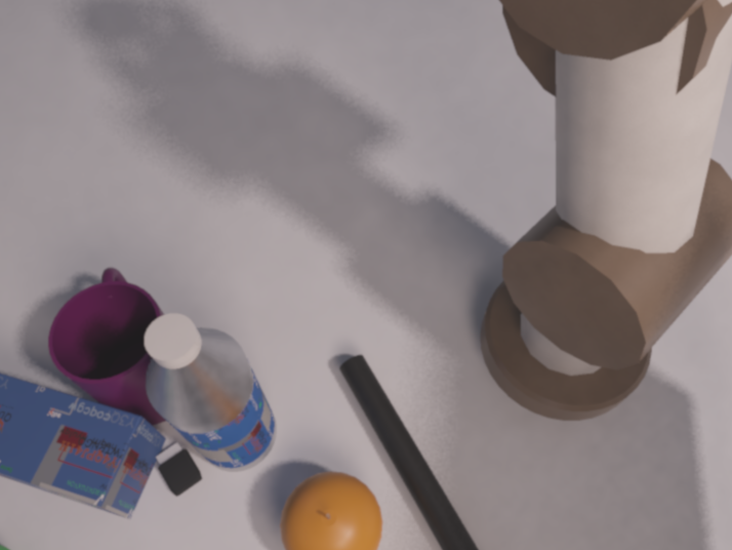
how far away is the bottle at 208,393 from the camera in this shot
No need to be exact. around 39cm
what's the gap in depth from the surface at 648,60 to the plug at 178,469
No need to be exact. around 23cm
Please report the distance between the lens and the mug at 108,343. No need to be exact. around 55cm
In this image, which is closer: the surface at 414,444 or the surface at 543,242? the surface at 543,242
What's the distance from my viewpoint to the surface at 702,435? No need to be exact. around 54cm
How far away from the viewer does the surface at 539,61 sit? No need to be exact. around 35cm
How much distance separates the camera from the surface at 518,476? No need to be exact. around 52cm
